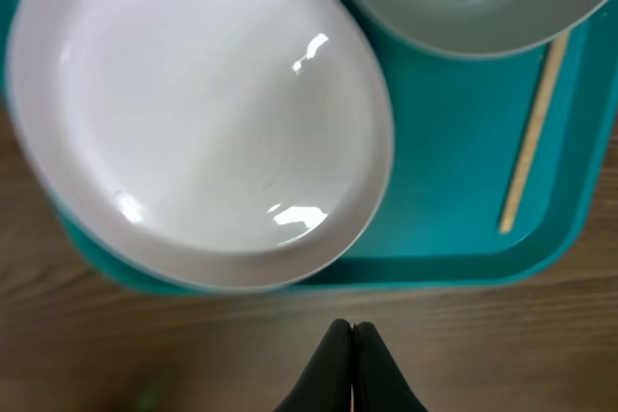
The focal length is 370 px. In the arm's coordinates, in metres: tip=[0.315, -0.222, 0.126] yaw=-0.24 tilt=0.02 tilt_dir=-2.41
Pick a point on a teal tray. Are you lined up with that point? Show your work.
Teal tray: pixel (433, 245)
Spot straight below the gripper: (354, 166)
Gap right in the image: about 0.051 m
Gap up in the image: about -0.056 m
Image right, in the arm's axes = (cos(yaw), sin(yaw)) = (cos(-0.24), sin(-0.24)) = (0.971, -0.238)
Image up, in the arm's axes = (-sin(yaw), cos(yaw)) = (0.238, 0.971)
Move = gap right * image right + gap up * image up = 0.051 * (0.971, -0.238) + (-0.056) * (0.238, 0.971) = (0.036, -0.067) m
Goal = tip + move = (0.315, -0.222) + (0.036, -0.067) = (0.351, -0.289) m
Length of the move = sqrt(0.036^2 + (-0.067)^2) = 0.076 m
Lined up (within 0.02 m)? 0.076 >= 0.02, so no
